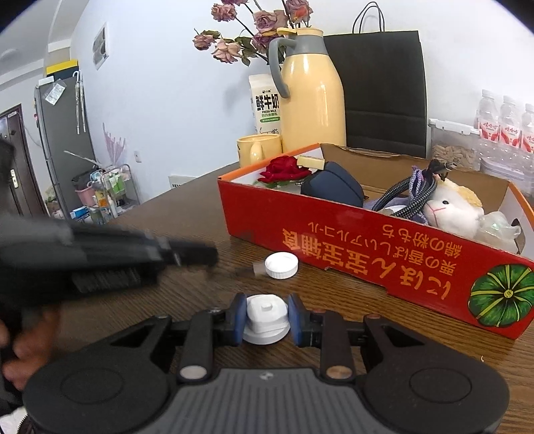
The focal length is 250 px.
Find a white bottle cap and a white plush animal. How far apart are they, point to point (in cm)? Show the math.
White bottle cap: at (282, 264), depth ~ 22.2 cm
White plush animal: at (453, 210), depth ~ 17.5 cm
Offset across the image ~ 16.0 cm
Depth offset = 22.2 - 17.5 = 4.7 cm
Straight-line distance = sqrt(offset across the image**2 + depth offset**2) = sqrt(16.0**2 + 4.7**2) = 16.7 cm
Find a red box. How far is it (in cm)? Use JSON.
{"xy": [477, 283], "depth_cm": 12.3}
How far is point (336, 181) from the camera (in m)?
0.257
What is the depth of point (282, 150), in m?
0.511
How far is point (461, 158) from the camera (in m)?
0.368
